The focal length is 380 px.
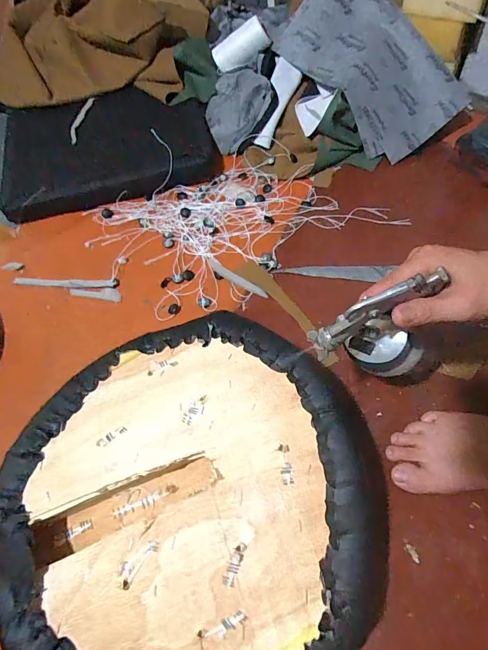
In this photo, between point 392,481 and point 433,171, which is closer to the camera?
point 392,481

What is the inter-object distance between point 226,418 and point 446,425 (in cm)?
29.2

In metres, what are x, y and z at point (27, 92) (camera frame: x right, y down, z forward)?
(-0.496, -0.540, 0.876)

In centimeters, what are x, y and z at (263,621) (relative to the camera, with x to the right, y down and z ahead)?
(2.0, 27.8, 37.5)

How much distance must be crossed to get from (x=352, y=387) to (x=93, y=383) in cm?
35.6

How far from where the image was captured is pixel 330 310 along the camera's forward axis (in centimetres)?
61.9

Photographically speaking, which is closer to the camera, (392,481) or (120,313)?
(392,481)

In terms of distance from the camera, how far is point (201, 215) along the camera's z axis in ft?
2.401

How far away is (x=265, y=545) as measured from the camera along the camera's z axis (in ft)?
1.285

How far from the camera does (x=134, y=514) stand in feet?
1.474

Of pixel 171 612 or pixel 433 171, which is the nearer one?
pixel 171 612

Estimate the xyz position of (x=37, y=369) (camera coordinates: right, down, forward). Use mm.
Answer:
(-319, 66, 616)

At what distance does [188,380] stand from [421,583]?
362mm

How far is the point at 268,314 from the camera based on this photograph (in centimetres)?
62.9

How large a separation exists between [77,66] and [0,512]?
0.886 m

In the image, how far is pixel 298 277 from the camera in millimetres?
650

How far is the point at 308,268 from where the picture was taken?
654 mm

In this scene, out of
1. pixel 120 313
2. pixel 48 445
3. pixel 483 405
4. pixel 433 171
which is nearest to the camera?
pixel 48 445

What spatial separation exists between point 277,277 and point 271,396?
268 mm

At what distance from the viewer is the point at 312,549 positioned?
0.387 metres

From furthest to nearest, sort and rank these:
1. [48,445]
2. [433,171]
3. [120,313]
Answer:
[433,171], [120,313], [48,445]

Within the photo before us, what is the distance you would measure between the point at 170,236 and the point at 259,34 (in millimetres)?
499

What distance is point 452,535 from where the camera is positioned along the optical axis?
0.463 metres
